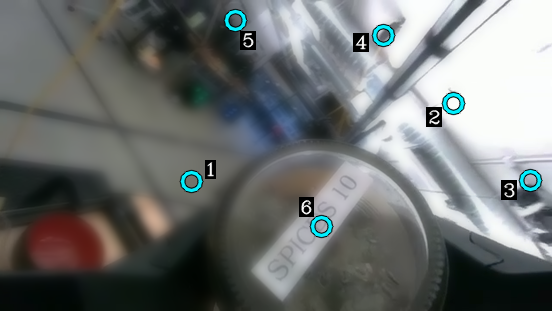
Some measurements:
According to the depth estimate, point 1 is 3.07 metres from the camera.
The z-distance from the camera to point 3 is 3.15 metres.
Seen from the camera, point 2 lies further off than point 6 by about 3.35 metres.
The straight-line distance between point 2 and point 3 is 1.20 metres.
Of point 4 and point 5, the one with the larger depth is point 5.
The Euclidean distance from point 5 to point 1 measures 2.70 metres.
